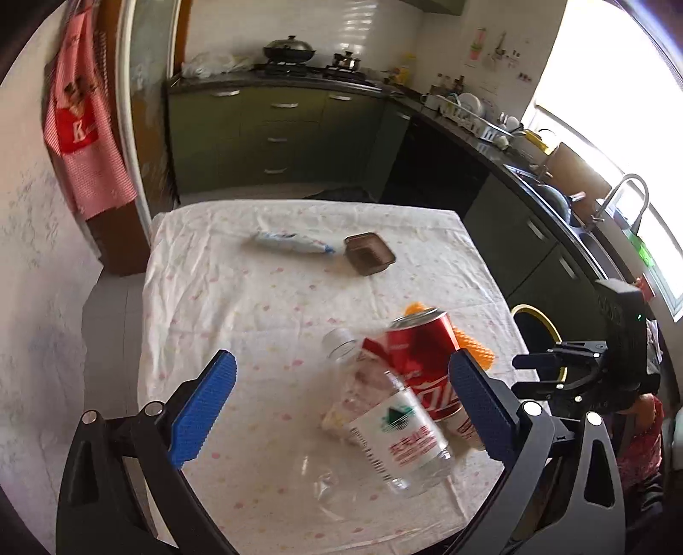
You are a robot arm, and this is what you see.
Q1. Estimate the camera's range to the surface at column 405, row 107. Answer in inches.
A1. That's 47.3 inches.

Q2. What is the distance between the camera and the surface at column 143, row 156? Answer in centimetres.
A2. It's roughly 71.8 centimetres from the lens.

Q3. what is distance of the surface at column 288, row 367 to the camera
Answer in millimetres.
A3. Looks like 291 millimetres.

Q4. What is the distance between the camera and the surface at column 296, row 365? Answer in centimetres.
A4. 29.6 centimetres.

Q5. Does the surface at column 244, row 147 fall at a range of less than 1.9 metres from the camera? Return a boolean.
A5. True

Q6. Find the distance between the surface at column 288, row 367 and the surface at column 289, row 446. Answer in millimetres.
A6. Looks like 93 millimetres.

